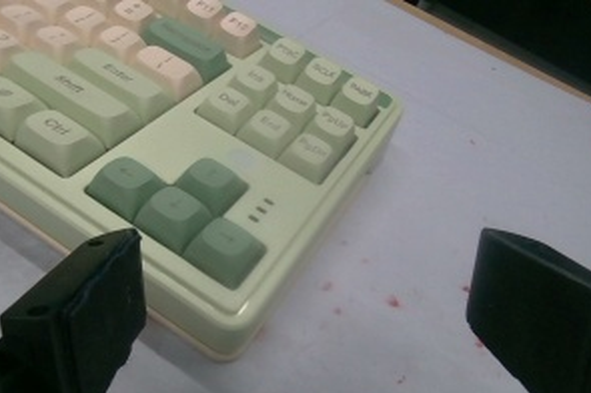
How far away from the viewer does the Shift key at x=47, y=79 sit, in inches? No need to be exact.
6in.
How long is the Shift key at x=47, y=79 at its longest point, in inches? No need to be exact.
2in.
